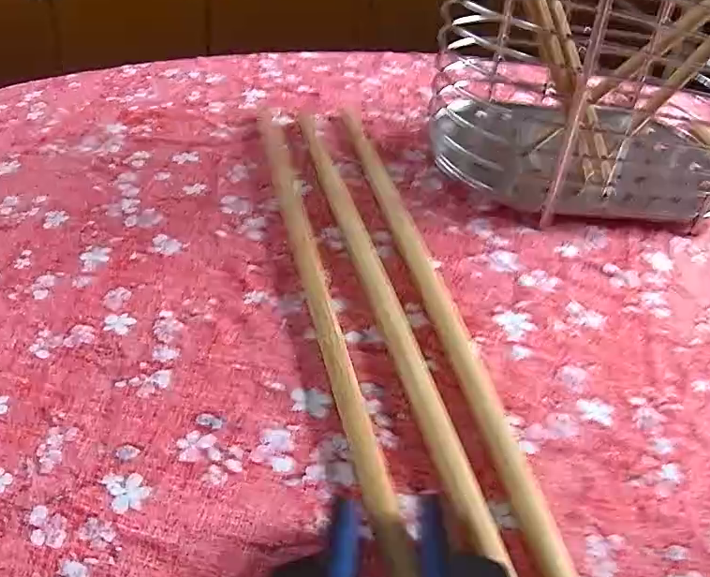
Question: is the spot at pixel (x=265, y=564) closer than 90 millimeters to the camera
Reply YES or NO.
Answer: NO

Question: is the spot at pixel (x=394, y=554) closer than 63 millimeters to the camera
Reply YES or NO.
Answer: NO

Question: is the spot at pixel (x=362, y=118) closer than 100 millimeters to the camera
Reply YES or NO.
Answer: NO

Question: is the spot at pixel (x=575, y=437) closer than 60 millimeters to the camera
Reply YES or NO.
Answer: NO

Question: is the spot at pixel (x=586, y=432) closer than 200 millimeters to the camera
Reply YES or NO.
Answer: YES

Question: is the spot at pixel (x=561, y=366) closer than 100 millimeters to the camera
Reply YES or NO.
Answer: NO

